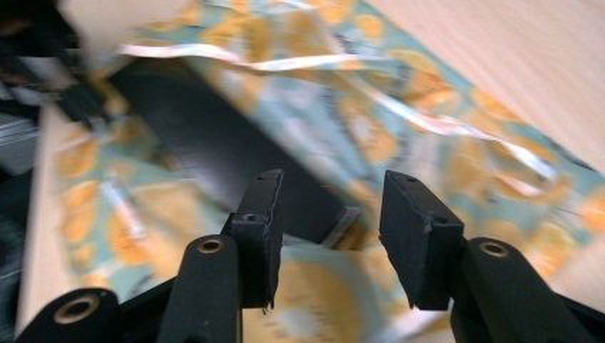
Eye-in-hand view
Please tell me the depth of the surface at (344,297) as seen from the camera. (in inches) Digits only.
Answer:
7.0
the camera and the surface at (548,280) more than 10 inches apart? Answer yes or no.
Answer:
no
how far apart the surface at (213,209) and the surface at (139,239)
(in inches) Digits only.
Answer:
2.1
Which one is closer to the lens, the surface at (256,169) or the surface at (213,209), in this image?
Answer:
surface at (256,169)
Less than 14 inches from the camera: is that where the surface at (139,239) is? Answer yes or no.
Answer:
yes
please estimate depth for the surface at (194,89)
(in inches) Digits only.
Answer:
8.4
